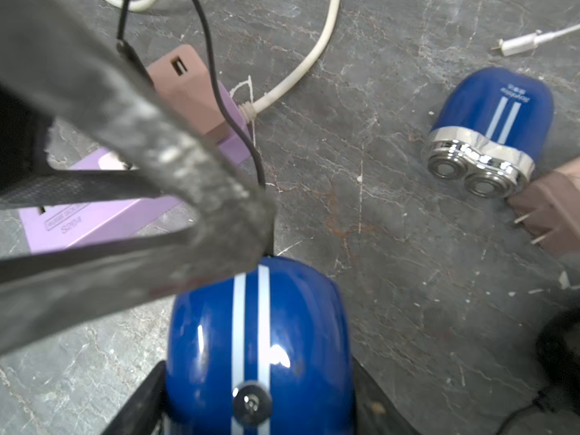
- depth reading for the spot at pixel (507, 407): 6.3 inches
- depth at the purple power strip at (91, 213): 6.2 inches
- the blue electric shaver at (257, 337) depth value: 2.8 inches
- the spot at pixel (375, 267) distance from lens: 7.0 inches
